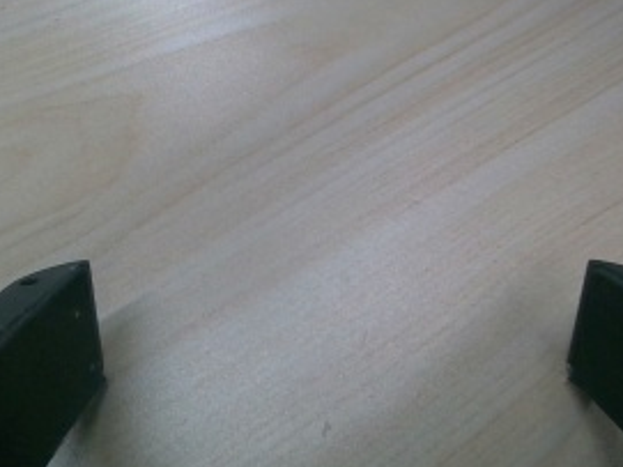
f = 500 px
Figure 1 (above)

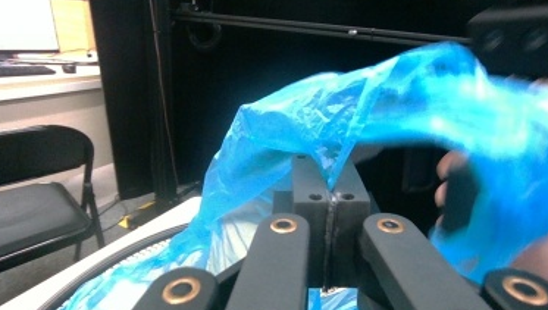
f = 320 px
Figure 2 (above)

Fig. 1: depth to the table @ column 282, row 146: 12.6 centimetres
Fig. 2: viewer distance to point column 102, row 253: 57.4 centimetres
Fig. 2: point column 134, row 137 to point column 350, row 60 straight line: 107.2 centimetres
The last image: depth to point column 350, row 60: 118.9 centimetres
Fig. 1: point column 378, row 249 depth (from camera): 11.4 centimetres
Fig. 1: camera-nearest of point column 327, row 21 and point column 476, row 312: point column 476, row 312
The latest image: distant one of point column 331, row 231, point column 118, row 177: point column 118, row 177
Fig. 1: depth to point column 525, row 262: 11.6 centimetres
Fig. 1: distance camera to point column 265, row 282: 10.9 centimetres
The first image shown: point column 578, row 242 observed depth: 12.0 centimetres
